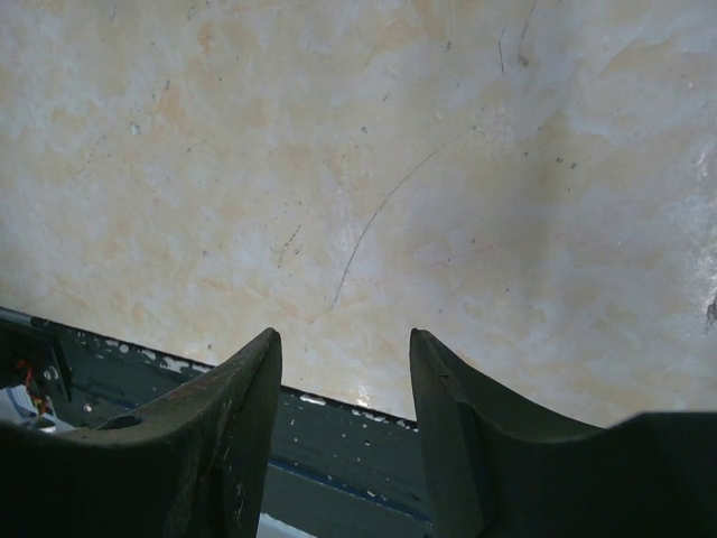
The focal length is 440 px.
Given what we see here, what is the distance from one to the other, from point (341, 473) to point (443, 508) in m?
0.206

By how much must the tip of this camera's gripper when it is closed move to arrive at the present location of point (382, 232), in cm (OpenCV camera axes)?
(1.6, -4.0, 6.8)

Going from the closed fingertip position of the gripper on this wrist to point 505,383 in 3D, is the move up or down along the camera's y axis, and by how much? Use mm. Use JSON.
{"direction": "down", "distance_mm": 34}

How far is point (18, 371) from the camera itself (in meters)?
0.445

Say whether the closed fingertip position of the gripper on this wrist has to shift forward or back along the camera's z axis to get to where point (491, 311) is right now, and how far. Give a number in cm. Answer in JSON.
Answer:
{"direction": "forward", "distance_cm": 5.4}

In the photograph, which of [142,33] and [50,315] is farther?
[50,315]

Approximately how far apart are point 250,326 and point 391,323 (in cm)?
10.2

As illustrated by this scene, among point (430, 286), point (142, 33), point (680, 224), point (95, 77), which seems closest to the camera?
point (680, 224)

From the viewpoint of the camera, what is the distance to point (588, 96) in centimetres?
15.9

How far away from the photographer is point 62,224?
1.154 ft

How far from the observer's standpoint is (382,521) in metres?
0.275

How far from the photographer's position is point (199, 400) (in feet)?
0.270

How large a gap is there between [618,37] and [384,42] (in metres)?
0.089

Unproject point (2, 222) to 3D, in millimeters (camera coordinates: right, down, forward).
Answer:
(-325, -46, 396)

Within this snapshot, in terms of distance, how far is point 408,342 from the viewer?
0.230 metres

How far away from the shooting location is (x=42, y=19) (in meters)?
0.285

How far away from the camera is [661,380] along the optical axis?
0.178m

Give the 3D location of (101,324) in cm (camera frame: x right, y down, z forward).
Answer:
(-22.0, 4.4, 37.2)

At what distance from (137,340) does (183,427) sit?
32.7 cm

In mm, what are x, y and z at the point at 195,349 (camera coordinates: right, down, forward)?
(-119, 56, 320)

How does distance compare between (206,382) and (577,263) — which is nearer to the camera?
(206,382)

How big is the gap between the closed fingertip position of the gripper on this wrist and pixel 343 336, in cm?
10.2

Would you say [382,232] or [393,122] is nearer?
[393,122]

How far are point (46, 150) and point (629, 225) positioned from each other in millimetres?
384

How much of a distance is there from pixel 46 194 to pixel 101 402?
191 millimetres

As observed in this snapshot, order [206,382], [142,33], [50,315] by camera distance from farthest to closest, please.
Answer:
[50,315], [142,33], [206,382]

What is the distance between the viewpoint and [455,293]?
20.9 cm
